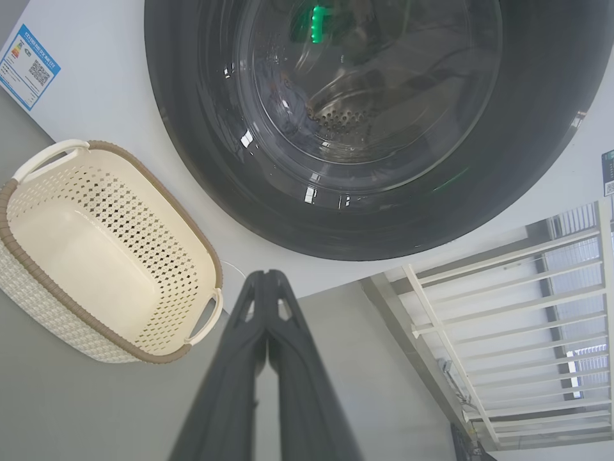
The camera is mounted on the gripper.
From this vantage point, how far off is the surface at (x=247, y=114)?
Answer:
40.8 cm
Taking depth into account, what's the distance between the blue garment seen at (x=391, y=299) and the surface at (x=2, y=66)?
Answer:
Blue garment not visible
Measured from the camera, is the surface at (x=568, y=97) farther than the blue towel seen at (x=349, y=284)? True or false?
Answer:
No blue towel in view
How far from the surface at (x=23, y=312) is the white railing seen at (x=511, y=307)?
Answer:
166.0 cm
